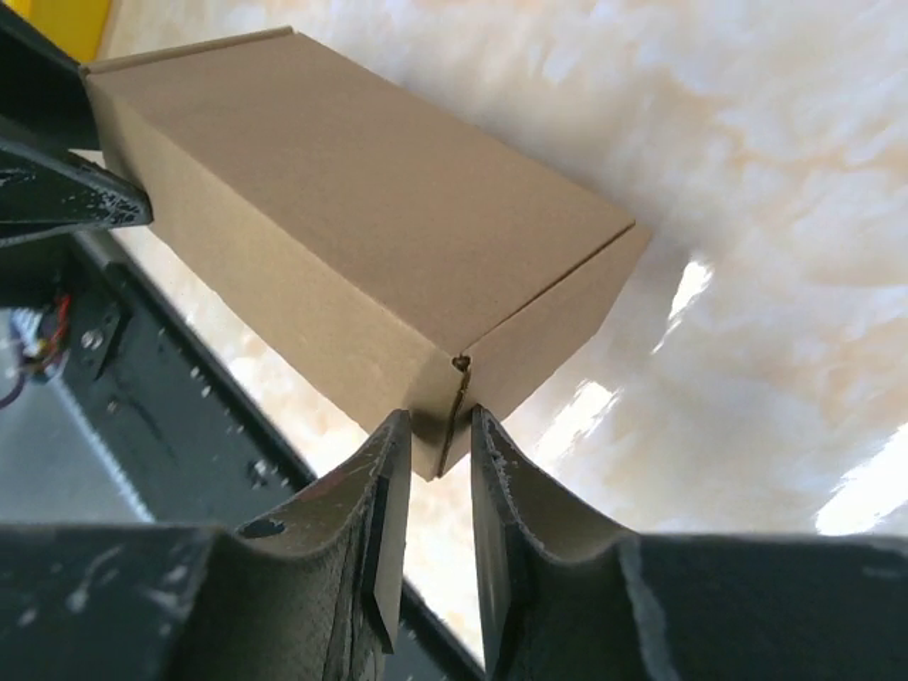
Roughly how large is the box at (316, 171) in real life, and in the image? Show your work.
Physical size ≈ 18.2 cm
Edges: (170, 49), (553, 369)
Size in the image = √((553 − 170)² + (369 − 49)²) = 499 px
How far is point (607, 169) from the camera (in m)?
0.23
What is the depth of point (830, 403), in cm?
19.5
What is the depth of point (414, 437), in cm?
15.5
